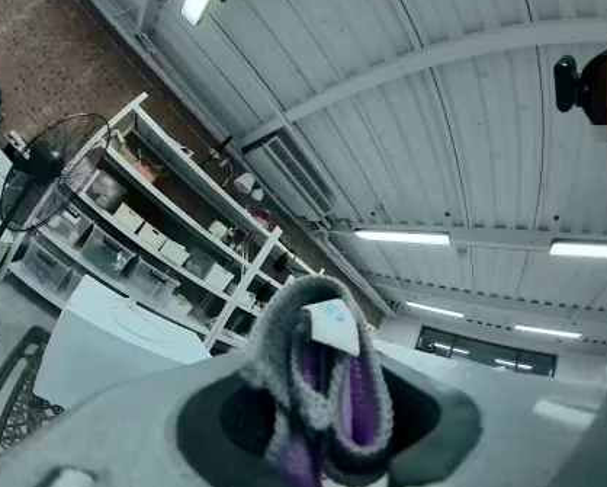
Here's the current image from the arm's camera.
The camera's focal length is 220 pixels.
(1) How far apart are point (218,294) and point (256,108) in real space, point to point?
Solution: Approximately 2.10 meters.
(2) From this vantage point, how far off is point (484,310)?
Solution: Approximately 3.57 meters.
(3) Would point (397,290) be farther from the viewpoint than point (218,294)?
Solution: Yep.
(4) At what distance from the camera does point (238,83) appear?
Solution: Approximately 2.08 meters.
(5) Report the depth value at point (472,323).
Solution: Approximately 4.29 meters.
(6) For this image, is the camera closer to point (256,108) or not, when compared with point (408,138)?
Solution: Nope.
